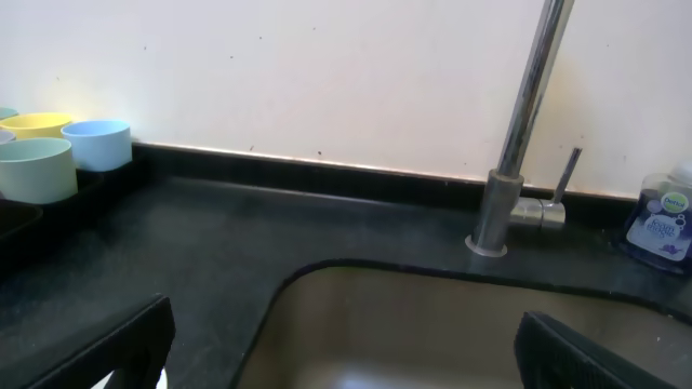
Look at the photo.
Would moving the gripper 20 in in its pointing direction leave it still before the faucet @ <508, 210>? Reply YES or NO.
NO.

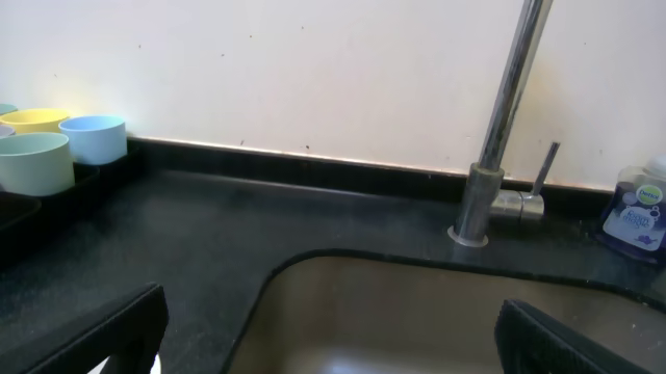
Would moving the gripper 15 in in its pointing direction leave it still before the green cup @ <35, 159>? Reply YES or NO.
NO.

